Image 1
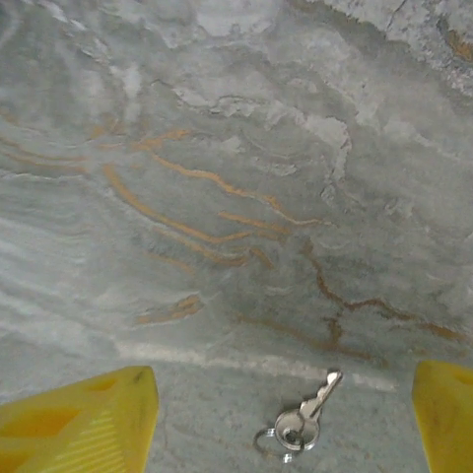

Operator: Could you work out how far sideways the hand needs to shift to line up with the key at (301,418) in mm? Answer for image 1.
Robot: 5 to the right
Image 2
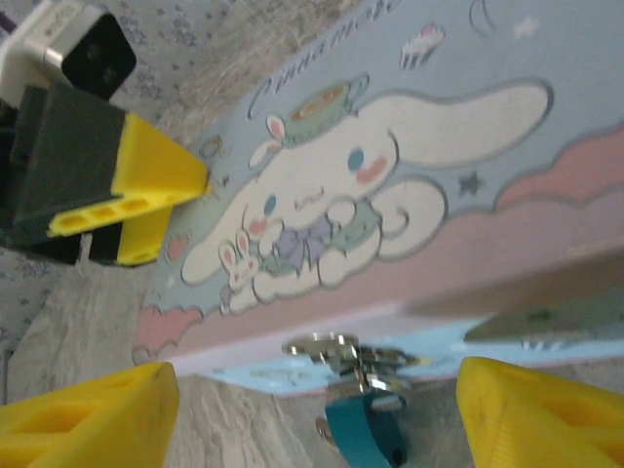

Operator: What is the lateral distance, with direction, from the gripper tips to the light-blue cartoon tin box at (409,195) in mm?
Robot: 21 to the right
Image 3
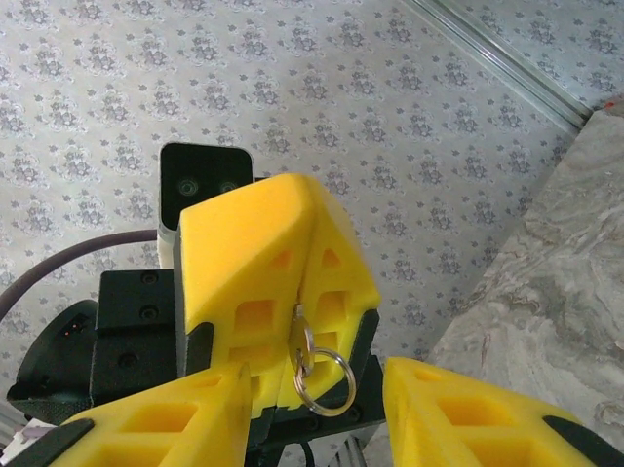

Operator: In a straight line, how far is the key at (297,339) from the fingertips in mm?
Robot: 11
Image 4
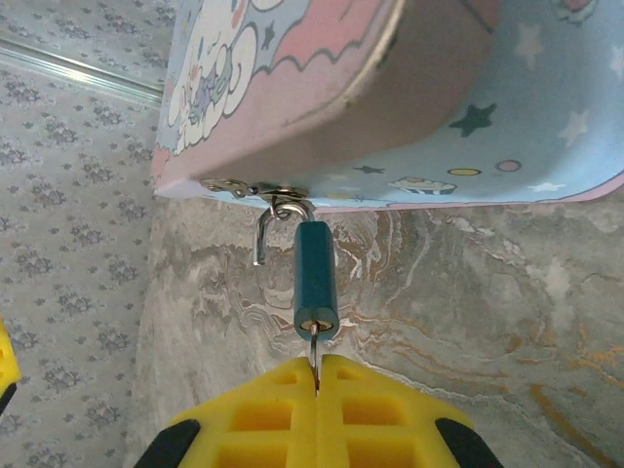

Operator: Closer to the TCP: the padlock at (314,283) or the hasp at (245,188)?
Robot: padlock
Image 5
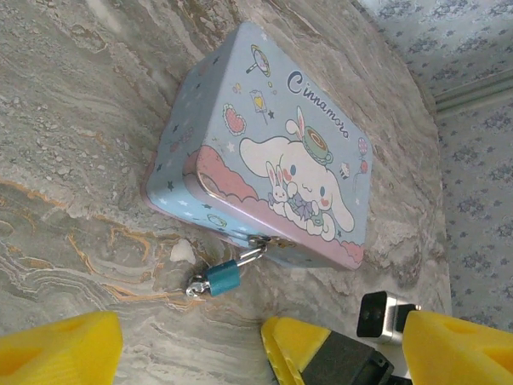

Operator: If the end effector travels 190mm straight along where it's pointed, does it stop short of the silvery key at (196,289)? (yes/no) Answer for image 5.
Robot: no
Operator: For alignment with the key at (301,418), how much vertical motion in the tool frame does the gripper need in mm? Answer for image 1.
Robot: 31 down
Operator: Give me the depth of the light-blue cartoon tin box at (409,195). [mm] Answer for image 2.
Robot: 88
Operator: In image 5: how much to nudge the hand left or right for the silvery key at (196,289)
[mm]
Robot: 47 to the left
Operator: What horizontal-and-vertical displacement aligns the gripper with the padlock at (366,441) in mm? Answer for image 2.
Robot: 15 to the right and 31 down
